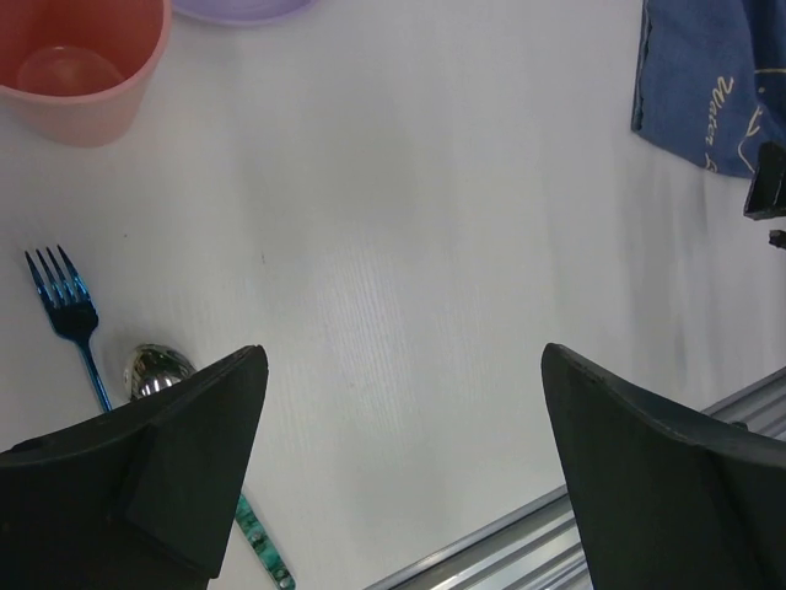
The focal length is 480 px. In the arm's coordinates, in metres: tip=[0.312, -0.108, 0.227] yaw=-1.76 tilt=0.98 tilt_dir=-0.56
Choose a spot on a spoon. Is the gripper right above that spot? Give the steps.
Spoon: at (156, 368)
Where the gripper would land: (260, 327)
Offset right in the picture ≈ -0.065 m
Offset up in the picture ≈ -0.021 m
Picture right, in the arm's axes = (cos(yaw), sin(yaw)) = (cos(-1.76), sin(-1.76)) = (-0.188, -0.982)
Picture up, in the arm's axes = (-sin(yaw), cos(yaw)) = (0.982, -0.188)
Move = offset right · picture right + offset up · picture up = -0.065 · (-0.188, -0.982) + (-0.021) · (0.982, -0.188) = (-0.008, 0.068) m
New position = tip + move = (0.312, -0.108) + (-0.008, 0.068) = (0.304, -0.040) m
Distance to move = √((-0.008)² + 0.068²) = 0.068 m
Lined up (within 0.02 m)? 0.068 ≥ 0.02, so no
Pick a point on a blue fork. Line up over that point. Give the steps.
Blue fork: at (64, 294)
Where the gripper would land: (260, 327)
Offset right in the picture ≈ -0.114 m
Offset up in the picture ≈ 0.023 m
Picture right, in the arm's axes = (cos(yaw), sin(yaw)) = (cos(-1.76), sin(-1.76)) = (-0.188, -0.982)
Picture up, in the arm's axes = (-sin(yaw), cos(yaw)) = (0.982, -0.188)
Move = offset right · picture right + offset up · picture up = -0.114 · (-0.188, -0.982) + 0.023 · (0.982, -0.188) = (0.044, 0.108) m
New position = tip + move = (0.312, -0.108) + (0.044, 0.108) = (0.356, 0.000) m
Distance to move = √(0.044² + 0.108²) = 0.117 m
Lined up to begin with (within 0.02 m)? 0.117 ≥ 0.02, so no
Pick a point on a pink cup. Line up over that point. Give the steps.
Pink cup: at (80, 60)
Where the gripper would land: (260, 327)
Offset right in the picture ≈ -0.107 m
Offset up in the picture ≈ 0.160 m
Picture right, in the arm's axes = (cos(yaw), sin(yaw)) = (cos(-1.76), sin(-1.76)) = (-0.188, -0.982)
Picture up, in the arm's axes = (-sin(yaw), cos(yaw)) = (0.982, -0.188)
Move = offset right · picture right + offset up · picture up = -0.107 · (-0.188, -0.982) + 0.160 · (0.982, -0.188) = (0.177, 0.075) m
New position = tip + move = (0.312, -0.108) + (0.177, 0.075) = (0.489, -0.033) m
Distance to move = √(0.177² + 0.075²) = 0.192 m
Lined up to begin with (within 0.02 m)? 0.192 ≥ 0.02, so no
